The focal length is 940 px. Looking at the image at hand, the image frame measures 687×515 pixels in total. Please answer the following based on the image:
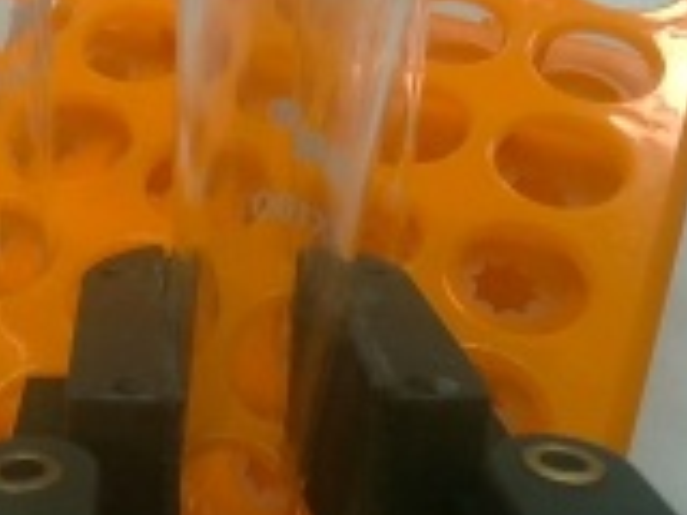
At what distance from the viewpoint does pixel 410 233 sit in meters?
0.13

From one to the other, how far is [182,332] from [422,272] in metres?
0.05

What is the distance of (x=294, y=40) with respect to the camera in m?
0.07

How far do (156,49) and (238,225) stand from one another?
0.09 meters

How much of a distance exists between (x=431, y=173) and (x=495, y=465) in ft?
0.23

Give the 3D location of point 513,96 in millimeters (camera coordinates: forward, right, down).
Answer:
(150, 24, -24)

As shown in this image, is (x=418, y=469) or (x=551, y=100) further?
(x=551, y=100)

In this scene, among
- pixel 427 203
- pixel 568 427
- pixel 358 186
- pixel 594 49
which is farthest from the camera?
pixel 594 49

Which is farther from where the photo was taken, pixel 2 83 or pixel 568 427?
pixel 568 427

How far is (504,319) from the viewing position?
0.416 feet

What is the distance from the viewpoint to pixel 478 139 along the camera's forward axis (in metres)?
0.14

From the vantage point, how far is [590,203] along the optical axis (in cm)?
14.4

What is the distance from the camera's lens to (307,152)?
0.237 ft

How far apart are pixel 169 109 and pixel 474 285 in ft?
0.17

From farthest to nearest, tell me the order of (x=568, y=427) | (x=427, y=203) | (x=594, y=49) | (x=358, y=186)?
(x=594, y=49) → (x=427, y=203) → (x=568, y=427) → (x=358, y=186)

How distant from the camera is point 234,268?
7.7cm

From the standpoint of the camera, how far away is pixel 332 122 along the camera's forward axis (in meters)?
0.07

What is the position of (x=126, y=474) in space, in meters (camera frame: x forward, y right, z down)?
(0.076, -0.018, 0.018)

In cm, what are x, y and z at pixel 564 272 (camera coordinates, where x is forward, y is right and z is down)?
(13.1, 2.8, 0.2)

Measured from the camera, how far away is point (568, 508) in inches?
2.83

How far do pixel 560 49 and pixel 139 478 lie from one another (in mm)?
112
